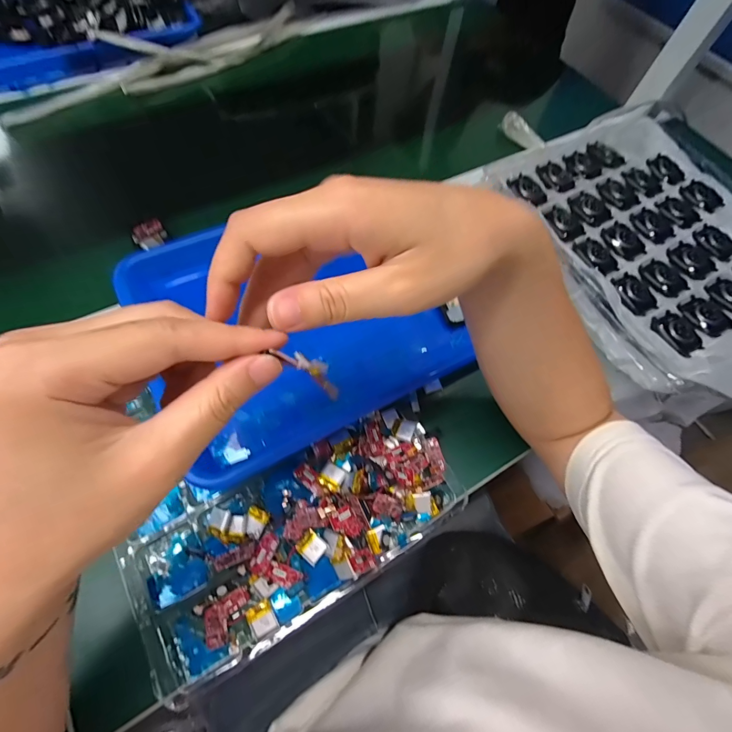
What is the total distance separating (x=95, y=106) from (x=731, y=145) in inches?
46.74

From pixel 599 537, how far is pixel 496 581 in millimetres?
177

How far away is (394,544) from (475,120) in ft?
3.349

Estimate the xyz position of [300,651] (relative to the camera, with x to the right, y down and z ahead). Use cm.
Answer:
(-7.8, 33.9, 43.6)

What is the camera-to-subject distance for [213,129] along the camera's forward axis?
919mm

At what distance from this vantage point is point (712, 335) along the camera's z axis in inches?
13.69

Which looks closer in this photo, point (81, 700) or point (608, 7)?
point (81, 700)

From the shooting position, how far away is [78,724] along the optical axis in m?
0.252

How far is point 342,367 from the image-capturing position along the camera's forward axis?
0.352 metres

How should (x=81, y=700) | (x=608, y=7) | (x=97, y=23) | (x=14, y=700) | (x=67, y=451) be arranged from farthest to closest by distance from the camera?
(x=608, y=7) > (x=97, y=23) > (x=81, y=700) > (x=14, y=700) > (x=67, y=451)

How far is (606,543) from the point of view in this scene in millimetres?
241

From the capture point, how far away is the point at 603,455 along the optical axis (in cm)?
25.0

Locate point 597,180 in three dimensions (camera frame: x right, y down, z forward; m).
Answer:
(0.271, -0.218, 0.430)

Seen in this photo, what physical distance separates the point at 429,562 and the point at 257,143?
41.60 inches

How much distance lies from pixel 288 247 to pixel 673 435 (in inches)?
35.64

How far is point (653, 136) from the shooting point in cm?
45.6

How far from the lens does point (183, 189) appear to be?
0.967 meters

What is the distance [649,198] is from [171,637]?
628mm

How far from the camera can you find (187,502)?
0.300 m

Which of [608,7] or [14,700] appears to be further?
[608,7]

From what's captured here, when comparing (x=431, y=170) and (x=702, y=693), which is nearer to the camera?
(x=702, y=693)

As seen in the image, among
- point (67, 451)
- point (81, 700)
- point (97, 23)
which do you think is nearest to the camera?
point (67, 451)

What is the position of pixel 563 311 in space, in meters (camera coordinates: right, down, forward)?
(0.119, -0.033, 0.221)
